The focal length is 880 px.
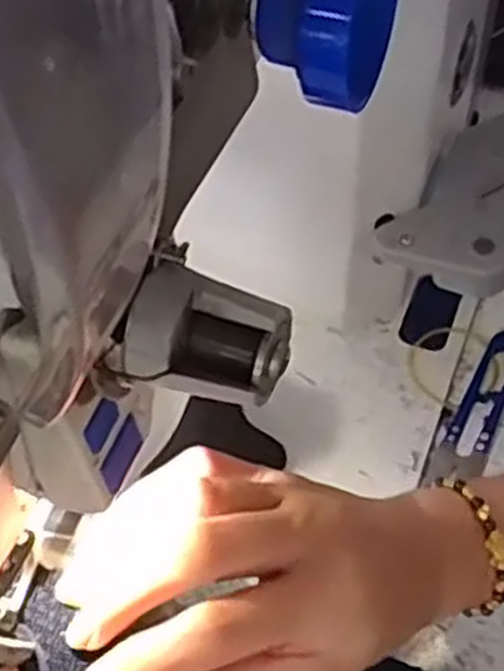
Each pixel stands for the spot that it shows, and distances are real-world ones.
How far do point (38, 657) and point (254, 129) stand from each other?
0.249 m

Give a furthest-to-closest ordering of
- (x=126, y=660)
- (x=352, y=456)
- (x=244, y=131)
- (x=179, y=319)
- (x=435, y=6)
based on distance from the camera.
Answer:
(x=352, y=456) > (x=244, y=131) > (x=435, y=6) > (x=126, y=660) > (x=179, y=319)

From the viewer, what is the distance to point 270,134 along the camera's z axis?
1.331 feet

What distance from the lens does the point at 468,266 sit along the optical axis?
0.420 m

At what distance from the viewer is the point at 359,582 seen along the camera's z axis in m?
0.252

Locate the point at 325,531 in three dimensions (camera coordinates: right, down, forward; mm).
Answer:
(21, 57, 252)

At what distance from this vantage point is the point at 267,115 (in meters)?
0.397

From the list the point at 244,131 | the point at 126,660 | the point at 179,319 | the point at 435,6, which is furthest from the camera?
the point at 244,131

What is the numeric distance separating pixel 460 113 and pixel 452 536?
0.247 m

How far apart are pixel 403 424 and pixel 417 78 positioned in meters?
0.183

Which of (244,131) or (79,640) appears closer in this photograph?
(79,640)

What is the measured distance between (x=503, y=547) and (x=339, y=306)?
21.2cm

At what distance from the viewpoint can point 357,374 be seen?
1.625 feet

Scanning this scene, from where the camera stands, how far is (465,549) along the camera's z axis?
12.39 inches

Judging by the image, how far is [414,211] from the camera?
444 millimetres

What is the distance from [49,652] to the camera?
249 mm

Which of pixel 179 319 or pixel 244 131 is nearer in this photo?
pixel 179 319

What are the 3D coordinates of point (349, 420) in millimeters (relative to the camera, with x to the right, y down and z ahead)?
(54, 47, 481)

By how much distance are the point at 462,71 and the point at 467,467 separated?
204 millimetres

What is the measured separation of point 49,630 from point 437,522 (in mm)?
139

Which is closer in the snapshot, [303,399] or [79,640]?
[79,640]

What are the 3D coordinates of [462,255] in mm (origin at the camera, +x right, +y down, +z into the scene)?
(101, -38, 422)

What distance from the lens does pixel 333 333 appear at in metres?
0.510
